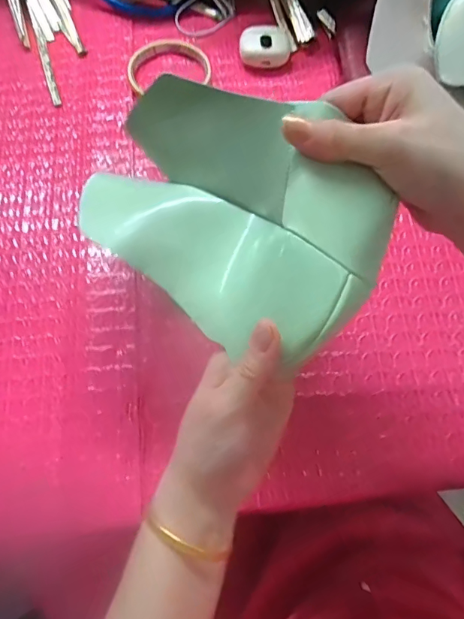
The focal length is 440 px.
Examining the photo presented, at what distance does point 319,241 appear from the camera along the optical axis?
0.215m

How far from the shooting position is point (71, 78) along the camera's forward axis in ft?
1.530

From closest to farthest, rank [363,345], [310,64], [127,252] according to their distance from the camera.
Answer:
[127,252]
[363,345]
[310,64]

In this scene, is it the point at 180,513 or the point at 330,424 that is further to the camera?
the point at 330,424

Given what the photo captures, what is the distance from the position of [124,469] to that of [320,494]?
5.76 inches

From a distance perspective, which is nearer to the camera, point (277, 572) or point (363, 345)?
point (363, 345)

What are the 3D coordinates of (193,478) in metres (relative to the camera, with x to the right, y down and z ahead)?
(-0.020, 0.087, 0.227)

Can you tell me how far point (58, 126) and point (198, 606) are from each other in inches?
16.94

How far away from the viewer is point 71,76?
467 millimetres

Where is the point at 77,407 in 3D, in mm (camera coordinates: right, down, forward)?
(-119, 75, 339)

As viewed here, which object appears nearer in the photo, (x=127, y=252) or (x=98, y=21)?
(x=127, y=252)

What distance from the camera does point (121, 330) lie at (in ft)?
1.189

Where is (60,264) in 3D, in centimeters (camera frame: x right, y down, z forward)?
(-15.0, -3.9, 38.6)

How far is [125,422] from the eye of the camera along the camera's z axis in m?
0.337

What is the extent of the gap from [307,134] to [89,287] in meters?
0.237

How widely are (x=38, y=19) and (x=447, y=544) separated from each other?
70.5 centimetres

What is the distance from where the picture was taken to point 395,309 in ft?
1.236

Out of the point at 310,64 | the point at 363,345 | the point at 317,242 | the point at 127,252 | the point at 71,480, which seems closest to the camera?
the point at 317,242

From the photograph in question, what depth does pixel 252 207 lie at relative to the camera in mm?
252

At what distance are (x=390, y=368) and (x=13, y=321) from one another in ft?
1.023

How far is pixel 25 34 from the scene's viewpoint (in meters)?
0.479

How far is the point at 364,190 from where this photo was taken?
211 millimetres

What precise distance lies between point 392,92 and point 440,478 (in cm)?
26.9
